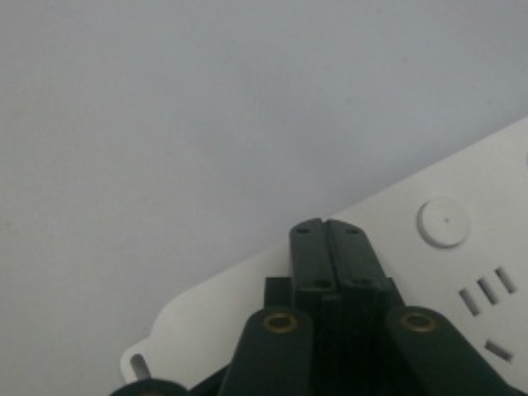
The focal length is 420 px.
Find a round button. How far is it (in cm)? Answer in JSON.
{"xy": [442, 215], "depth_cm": 11.6}
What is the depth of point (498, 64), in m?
0.172
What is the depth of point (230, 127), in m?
0.155
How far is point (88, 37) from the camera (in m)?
0.163
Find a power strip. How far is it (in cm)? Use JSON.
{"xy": [527, 236], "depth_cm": 11.7}
